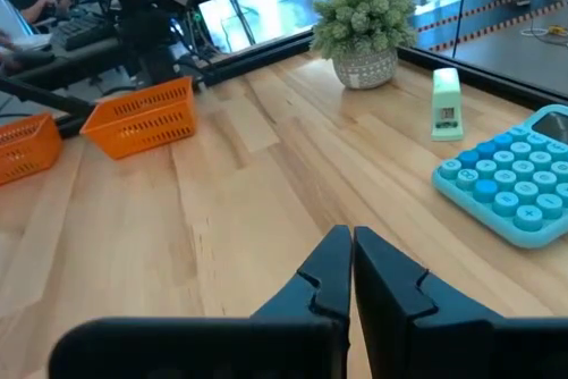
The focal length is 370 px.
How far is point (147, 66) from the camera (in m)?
0.645
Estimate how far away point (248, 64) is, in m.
0.722
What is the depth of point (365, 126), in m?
0.456
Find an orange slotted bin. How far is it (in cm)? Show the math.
Location: (142, 119)
Edges: (88, 137), (193, 104)
Apparent size = √((193 − 88)² + (137 − 104)²) = 110 px
Physical size ≈ 14.5 cm
Distance = focal length × physical size / apparent size = 370 × 14.5 / 110 = 48.8 cm
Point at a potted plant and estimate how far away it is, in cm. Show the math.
Location: (361, 28)
Edges: (313, 30), (412, 30)
Apparent size = 412 − 313 = 99 px
Physical size ≈ 13.3 cm
Distance = focal length × physical size / apparent size = 370 × 13.3 / 99 = 49.7 cm
